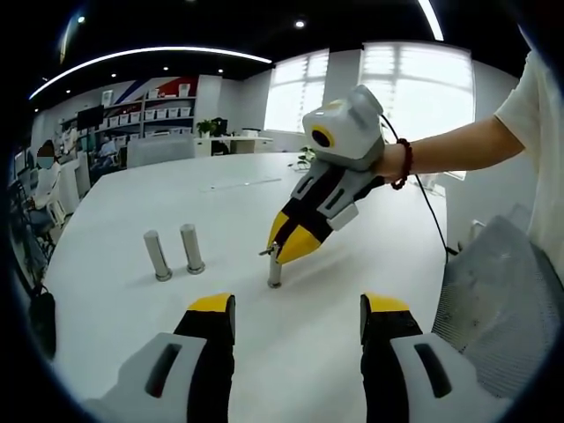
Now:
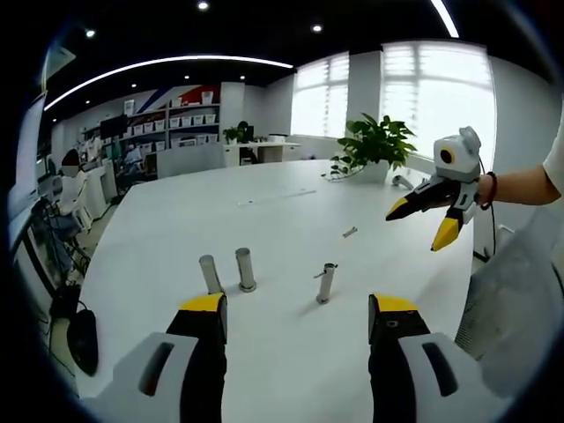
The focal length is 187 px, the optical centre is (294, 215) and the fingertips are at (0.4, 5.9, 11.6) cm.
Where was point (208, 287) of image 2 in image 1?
[155, 268]
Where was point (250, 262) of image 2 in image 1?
[196, 242]
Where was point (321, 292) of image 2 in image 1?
[271, 275]
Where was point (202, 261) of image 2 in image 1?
[146, 236]
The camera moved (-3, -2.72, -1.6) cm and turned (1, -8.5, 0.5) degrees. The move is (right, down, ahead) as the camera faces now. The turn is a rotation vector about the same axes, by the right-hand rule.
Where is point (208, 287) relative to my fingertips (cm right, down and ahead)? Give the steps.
In image 1: (155, 268)
Lens distortion: significant, but it mostly cancels in the depth
With the camera's turn undone = (155, 268) rotated by (-1, 8.5, -0.5) degrees = (194, 268)
Disparity in y = 268 - 287 = -19 px
Pixels from centre = 268 - 215 = 53 px
Depth = (focal length * move down - pixels from centre * move ahead) / disparity = (187 * (-2.72) - 53 * (-1.6)) / (-19) = (-508.64 - (-84.8)) / (-19) = -423.84 / (-19) = 22.3 cm
Right of the camera ≈ -11.8 cm
Down from the camera ≈ 9.9 cm
Offset = (right, down, depth) - fingertips = (-11.8, 9.9, 22.3) - (0.4, 5.9, 11.6) = (-12.2, 4.0, 10.7) cm
Between the fingers? no
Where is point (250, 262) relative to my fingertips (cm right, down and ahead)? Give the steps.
In image 1: (196, 242)
Lens distortion: too large to triangulate
Estimated depth ≈ 23.9 cm
Right of the camera ≈ -5.9 cm
Down from the camera ≈ 6.2 cm
Offset = (right, down, depth) - fingertips = (-5.9, 6.2, 23.9) - (0.4, 5.9, 11.6) = (-6.3, 0.3, 12.3) cm
Between the fingers? no
